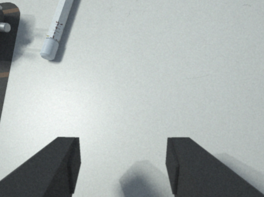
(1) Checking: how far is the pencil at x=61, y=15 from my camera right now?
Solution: 13.7 cm
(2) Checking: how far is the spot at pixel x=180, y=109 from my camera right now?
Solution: 11.2 cm
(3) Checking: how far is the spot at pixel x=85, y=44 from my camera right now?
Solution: 13.5 cm
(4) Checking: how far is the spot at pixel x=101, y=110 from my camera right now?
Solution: 12.1 cm
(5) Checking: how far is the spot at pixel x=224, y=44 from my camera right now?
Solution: 11.7 cm
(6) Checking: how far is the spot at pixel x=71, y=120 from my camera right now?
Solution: 12.3 cm
